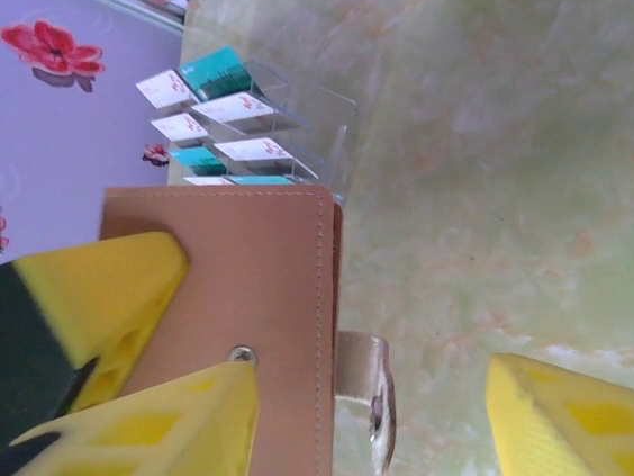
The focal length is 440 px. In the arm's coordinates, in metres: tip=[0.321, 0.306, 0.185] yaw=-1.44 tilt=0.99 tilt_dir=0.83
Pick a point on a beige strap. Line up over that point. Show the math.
Beige strap: pixel (363, 377)
Where the gripper would land: (620, 340)
Error right in the picture ≈ -0.029 m
Error up in the picture ≈ -0.004 m
Picture right, in the arm's axes = (cos(yaw), sin(yaw)) = (cos(-1.44), sin(-1.44)) = (0.130, -0.991)
Picture up, in the arm's axes = (-sin(yaw), cos(yaw)) = (0.991, 0.130)
Move = error right · picture right + error up · picture up = -0.029 · (0.130, -0.991) + (-0.004) · (0.991, 0.130) = (-0.008, 0.028) m
New position = tip + move = (0.321, 0.306) + (-0.008, 0.028) = (0.313, 0.334) m
Length of the move = √((-0.008)² + 0.028²) = 0.029 m
Lined up before the move (within 0.02 m)? 0.029 ≥ 0.02, so no
